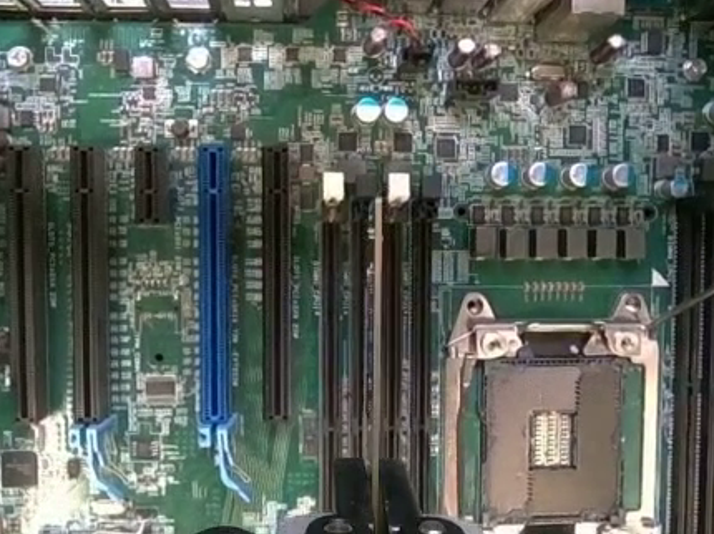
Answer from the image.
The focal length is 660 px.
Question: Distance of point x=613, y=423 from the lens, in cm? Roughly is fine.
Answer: Point x=613, y=423 sits about 23cm away.

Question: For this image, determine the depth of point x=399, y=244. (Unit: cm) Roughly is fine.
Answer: Maybe 22cm.

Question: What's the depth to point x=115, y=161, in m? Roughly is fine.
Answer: 0.21m, roughly.

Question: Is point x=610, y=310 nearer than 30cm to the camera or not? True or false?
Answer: true

